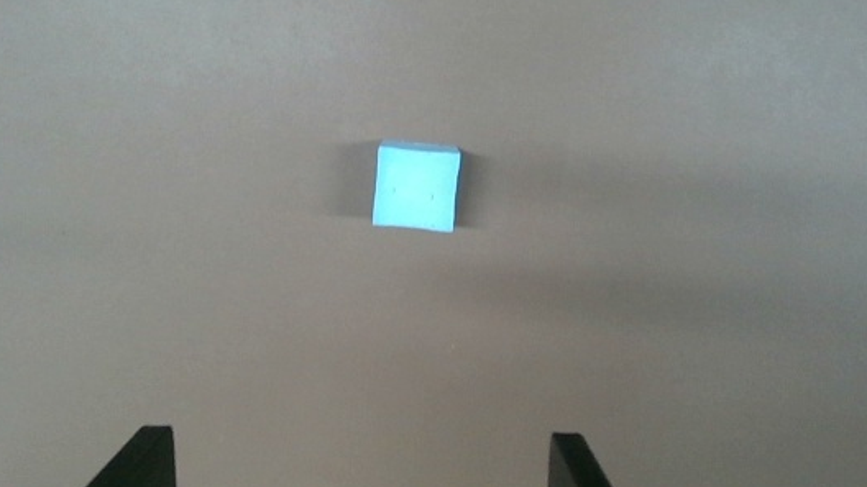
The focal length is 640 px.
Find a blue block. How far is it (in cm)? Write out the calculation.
Pixel: (417, 176)
Opposite edges: (412, 227), (420, 144)
Apparent span = √((420 - 412)² + (227 - 144)²) = 83 px
Actual span ≈ 6.2 cm
Depth = focal length × actual span / apparent span = 640 × 6.2 / 83 = 47.8 cm
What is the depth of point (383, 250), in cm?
54.3
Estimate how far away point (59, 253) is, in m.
0.551
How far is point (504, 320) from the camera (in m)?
0.554
